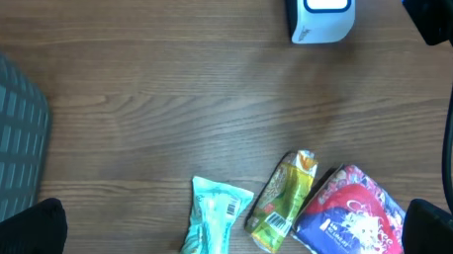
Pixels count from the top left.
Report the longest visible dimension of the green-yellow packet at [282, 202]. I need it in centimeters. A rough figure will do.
Estimated 14 centimeters.
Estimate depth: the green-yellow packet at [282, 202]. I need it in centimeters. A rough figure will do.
42 centimeters from the camera.
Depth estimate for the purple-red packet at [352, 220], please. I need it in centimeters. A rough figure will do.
Looks like 41 centimeters.
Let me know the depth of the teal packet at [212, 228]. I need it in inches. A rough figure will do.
Close to 16 inches.
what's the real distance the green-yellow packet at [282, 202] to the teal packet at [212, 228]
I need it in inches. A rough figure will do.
Close to 4 inches.
